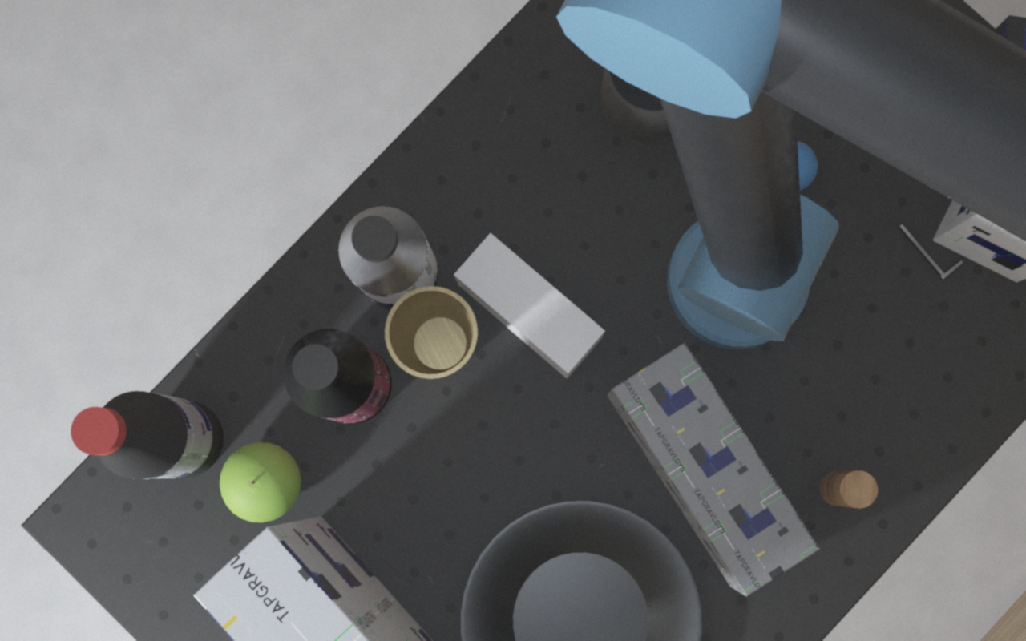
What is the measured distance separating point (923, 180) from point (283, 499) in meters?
0.641

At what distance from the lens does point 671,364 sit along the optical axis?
1.044 m

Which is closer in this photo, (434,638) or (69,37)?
(434,638)

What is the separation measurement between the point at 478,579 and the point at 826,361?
316 mm

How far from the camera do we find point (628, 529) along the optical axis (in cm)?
111.2

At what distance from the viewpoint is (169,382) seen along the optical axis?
1145 millimetres

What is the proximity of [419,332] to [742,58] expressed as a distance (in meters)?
0.644

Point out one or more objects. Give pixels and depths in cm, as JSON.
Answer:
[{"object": "block", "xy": [528, 305], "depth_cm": 108.2}]

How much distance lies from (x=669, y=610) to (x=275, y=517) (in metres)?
0.305

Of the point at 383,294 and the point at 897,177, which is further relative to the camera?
the point at 897,177

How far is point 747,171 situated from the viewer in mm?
716

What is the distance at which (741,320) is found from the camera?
101.6 cm

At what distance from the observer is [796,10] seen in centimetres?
53.1

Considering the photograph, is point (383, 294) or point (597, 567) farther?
point (597, 567)

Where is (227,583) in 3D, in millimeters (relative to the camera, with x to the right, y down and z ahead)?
(-177, 163, 909)

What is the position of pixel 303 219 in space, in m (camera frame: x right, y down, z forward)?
(-0.269, -0.129, 1.885)

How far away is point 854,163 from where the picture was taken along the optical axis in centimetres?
115.1

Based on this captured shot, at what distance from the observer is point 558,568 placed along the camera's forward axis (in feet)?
3.674
